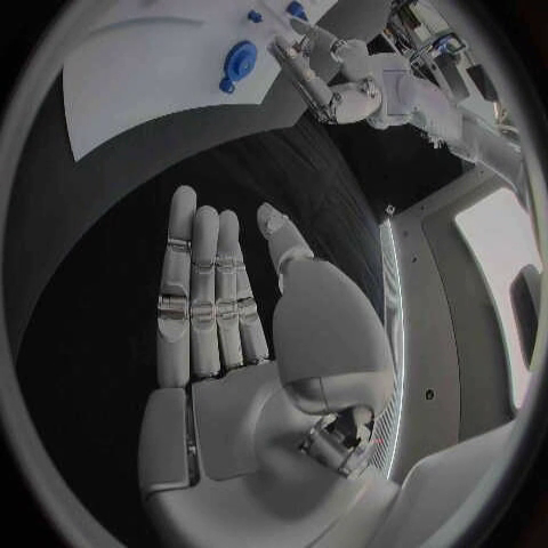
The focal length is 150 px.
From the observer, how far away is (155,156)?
18.9cm

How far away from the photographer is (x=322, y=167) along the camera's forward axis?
1.494 meters

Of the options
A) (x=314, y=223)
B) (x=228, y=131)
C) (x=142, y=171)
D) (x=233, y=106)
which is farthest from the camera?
(x=314, y=223)

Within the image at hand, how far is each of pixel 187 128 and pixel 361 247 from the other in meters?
1.844

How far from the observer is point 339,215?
1.408 m

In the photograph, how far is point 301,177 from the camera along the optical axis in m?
1.144

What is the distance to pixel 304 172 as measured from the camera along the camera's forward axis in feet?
3.897

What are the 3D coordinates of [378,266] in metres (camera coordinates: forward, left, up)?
(1.908, -1.582, 0.079)

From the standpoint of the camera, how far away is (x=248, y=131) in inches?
15.57

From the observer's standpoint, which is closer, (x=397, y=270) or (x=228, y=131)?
(x=228, y=131)

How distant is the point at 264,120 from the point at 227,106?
22.0cm

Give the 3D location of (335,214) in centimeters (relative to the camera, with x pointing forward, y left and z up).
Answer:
(133.8, -62.0, 44.9)

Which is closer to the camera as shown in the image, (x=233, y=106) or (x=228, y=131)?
(x=233, y=106)

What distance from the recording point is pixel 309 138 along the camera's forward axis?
154.1cm

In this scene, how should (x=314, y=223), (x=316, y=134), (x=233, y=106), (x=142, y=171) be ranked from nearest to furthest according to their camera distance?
(x=142, y=171) → (x=233, y=106) → (x=314, y=223) → (x=316, y=134)

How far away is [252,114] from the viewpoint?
33.4 centimetres

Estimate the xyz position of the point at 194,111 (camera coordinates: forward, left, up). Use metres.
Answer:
(0.184, 0.125, 0.217)

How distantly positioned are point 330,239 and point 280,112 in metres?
0.886

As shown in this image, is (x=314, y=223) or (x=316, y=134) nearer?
(x=314, y=223)

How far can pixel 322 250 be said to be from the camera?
104.0 centimetres

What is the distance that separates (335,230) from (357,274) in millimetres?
428

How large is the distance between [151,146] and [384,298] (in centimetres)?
239.7

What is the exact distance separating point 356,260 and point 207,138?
152.6cm
